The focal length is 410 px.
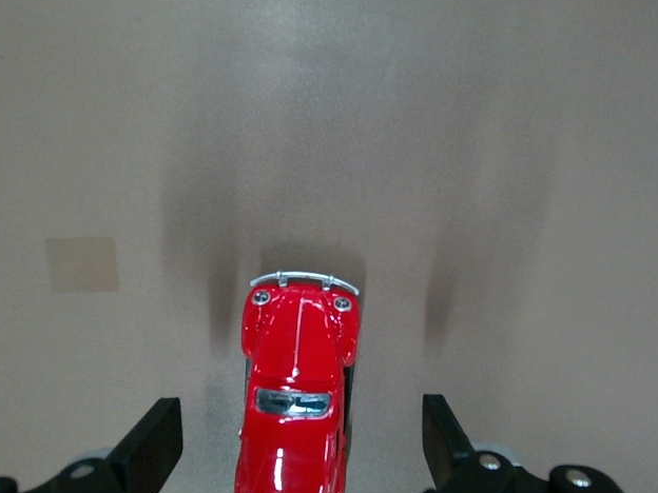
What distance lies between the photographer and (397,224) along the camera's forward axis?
0.543 ft

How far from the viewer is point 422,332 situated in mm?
172

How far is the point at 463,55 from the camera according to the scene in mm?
156

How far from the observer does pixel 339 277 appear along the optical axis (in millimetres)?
169

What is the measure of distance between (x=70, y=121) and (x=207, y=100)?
5.6 centimetres

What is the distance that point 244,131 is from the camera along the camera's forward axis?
0.161 meters

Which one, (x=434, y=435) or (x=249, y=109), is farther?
(x=249, y=109)

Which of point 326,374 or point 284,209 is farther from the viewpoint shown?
point 284,209

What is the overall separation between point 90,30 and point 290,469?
179 millimetres

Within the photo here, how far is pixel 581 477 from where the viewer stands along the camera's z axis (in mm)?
94

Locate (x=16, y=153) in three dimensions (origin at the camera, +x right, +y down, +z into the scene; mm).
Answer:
(-126, -37, 163)

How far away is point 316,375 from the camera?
0.141 meters

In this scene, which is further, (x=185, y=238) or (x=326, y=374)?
(x=185, y=238)

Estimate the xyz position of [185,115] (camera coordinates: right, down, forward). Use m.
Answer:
(-0.057, -0.052, 0.161)

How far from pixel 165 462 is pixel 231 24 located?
15.9 cm

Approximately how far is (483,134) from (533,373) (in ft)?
0.339

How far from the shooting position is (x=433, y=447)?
0.131 meters

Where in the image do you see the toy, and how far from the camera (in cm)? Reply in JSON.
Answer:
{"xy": [296, 394], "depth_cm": 14.0}
